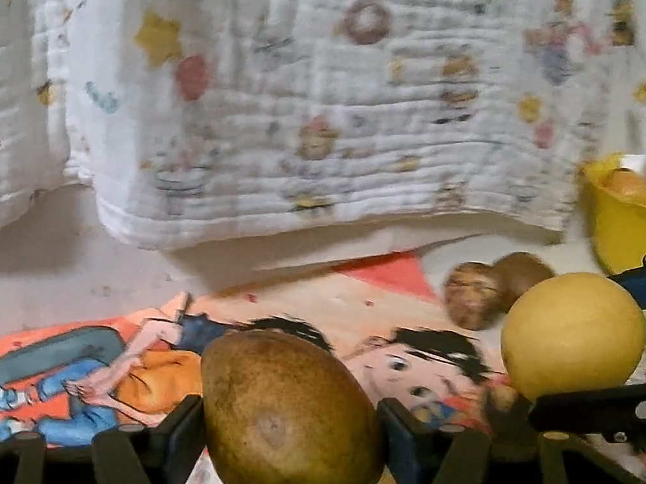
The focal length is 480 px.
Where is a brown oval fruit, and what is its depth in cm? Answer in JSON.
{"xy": [295, 439], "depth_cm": 12.0}
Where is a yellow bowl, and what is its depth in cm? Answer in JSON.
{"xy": [625, 229], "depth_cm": 35.3}
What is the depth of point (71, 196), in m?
0.310
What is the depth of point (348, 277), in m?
0.403
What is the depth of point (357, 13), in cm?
28.1
